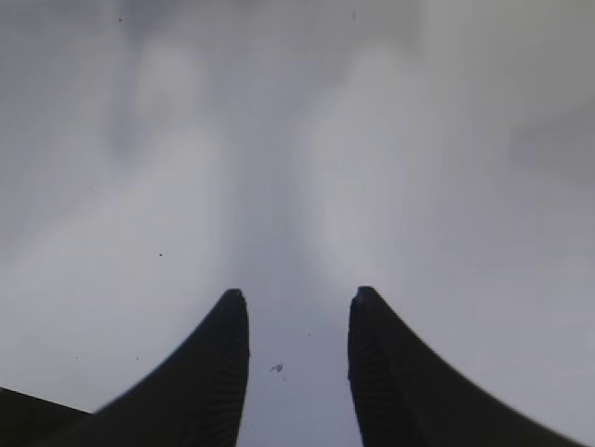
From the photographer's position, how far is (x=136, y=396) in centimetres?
7.2

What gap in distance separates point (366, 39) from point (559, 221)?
0.159 meters

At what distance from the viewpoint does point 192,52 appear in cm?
26.6

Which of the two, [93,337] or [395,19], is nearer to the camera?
[395,19]

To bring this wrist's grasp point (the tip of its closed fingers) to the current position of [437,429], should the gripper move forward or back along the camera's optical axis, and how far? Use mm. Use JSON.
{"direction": "back", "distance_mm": 59}

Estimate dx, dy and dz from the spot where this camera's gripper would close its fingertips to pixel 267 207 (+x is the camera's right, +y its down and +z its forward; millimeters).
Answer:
(-19, -25, 162)

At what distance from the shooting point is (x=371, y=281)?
0.291 metres

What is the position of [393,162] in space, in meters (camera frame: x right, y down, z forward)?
(0.057, -0.027, 0.276)

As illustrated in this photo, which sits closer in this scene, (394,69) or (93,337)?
(394,69)

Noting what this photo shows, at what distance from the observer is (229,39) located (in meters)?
0.264

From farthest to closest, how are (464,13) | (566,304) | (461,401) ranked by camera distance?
(566,304), (464,13), (461,401)

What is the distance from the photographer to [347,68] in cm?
26.6

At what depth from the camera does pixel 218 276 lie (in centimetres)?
29.3

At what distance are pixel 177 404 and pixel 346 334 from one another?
0.240 meters

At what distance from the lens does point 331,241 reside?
286 millimetres

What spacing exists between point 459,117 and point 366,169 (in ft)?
0.201

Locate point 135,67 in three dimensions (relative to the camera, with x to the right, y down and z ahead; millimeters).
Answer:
(-96, -81, 269)

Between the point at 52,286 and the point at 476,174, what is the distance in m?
0.276

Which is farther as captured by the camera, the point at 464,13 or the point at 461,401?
the point at 464,13

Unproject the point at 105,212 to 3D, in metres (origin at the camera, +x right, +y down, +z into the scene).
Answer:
(-0.121, 0.004, 0.287)

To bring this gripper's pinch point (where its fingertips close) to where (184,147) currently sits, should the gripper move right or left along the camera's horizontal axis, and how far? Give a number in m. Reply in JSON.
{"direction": "left", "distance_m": 0.069}

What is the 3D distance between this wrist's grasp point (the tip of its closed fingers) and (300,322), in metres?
0.184

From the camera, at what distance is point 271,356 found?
0.994 feet

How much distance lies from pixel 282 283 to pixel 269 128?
9.9 centimetres

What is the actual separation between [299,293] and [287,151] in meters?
0.092

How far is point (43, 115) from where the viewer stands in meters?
0.276

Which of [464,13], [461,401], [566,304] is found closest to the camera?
[461,401]
